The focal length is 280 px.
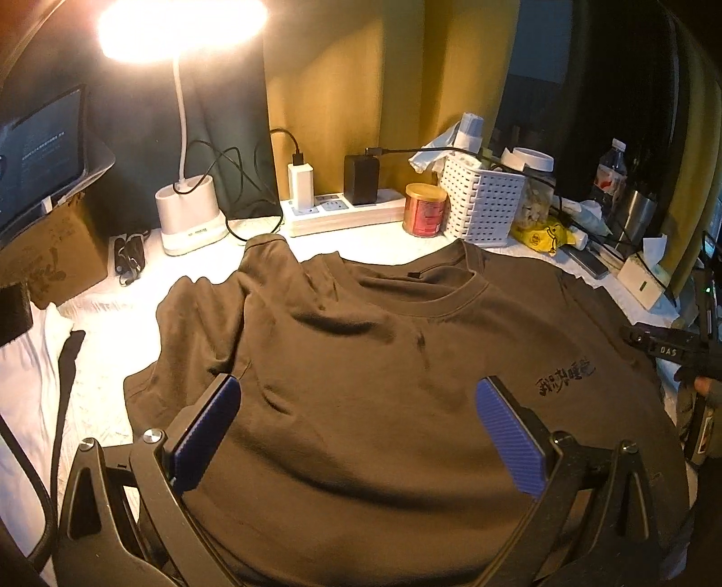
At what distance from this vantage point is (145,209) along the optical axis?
316 millimetres

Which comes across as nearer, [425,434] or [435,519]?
[435,519]

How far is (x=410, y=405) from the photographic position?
18.5cm

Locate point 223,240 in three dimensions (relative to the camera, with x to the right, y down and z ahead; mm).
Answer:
(-180, -77, 333)

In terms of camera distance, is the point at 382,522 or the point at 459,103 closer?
the point at 382,522

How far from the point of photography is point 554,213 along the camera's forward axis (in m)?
0.338

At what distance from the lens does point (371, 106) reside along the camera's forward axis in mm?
291

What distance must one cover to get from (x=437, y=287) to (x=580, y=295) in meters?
0.198

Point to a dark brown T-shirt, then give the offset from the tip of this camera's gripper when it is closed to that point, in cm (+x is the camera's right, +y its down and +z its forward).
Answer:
(383, 361), offset (1.9, 1.4, 8.1)

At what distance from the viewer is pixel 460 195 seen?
0.312 meters

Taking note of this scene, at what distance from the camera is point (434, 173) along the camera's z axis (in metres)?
0.380

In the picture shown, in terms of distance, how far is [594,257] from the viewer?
345 mm

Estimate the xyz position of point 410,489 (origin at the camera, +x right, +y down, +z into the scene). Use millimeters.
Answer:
(31, 114, 135)

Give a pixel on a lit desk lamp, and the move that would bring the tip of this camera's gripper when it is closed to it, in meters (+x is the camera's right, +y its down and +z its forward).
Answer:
[185,212], offset (-0.237, -0.152, 0.181)

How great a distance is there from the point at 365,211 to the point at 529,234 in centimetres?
24.5

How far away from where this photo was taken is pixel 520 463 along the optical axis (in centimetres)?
6.3

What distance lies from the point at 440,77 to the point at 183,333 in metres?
0.426

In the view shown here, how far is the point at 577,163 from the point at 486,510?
0.803 metres

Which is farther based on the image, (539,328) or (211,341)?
(539,328)

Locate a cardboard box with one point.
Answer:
(49,257)
